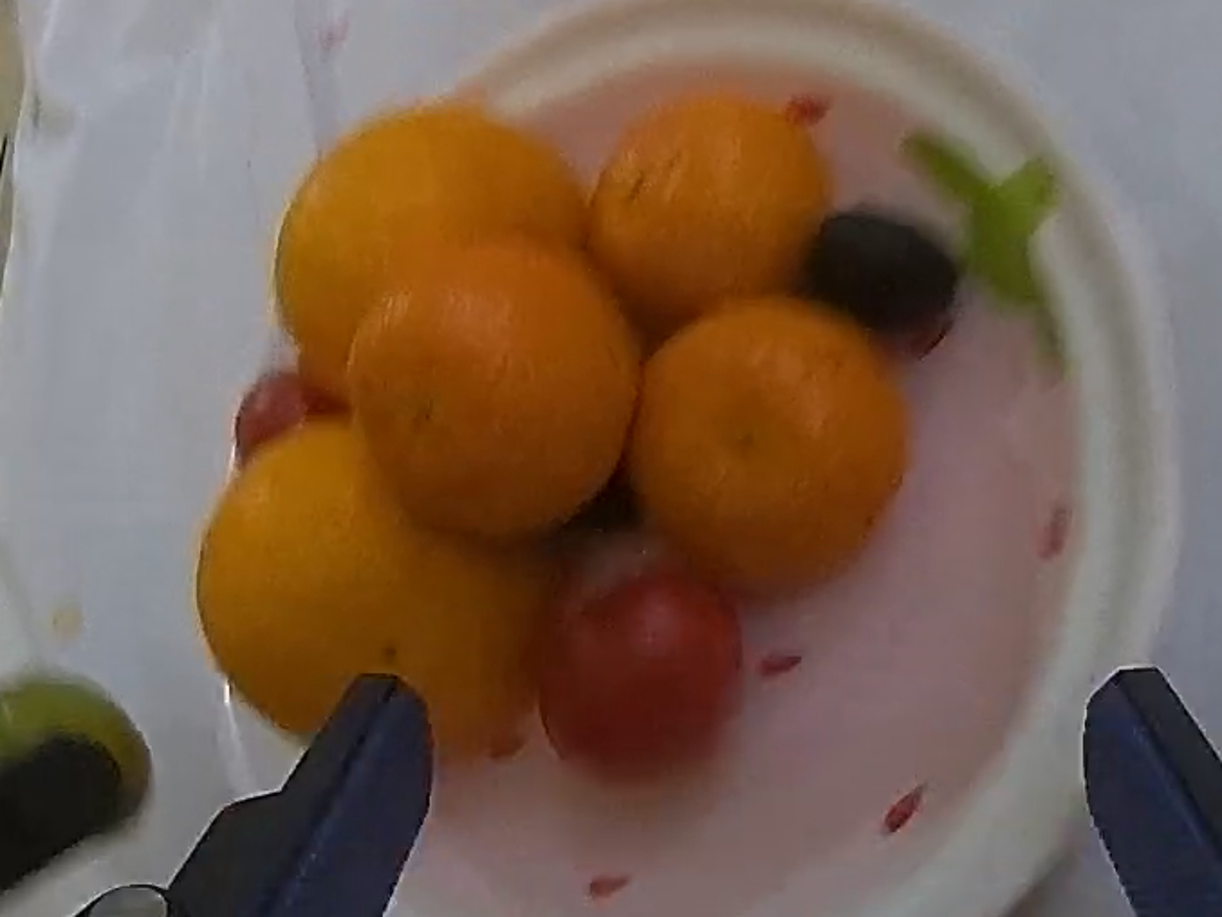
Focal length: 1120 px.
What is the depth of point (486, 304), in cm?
15.0
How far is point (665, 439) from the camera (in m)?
0.163
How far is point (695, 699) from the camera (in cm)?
16.6
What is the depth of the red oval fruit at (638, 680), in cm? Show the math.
Actual size ≈ 3.3 cm
Edges: (638, 571), (638, 773)
Apparent size = 773 - 571 = 202 px
Depth = focal length * actual size / apparent size = 1120 * 3.3 / 202 = 18.3 cm
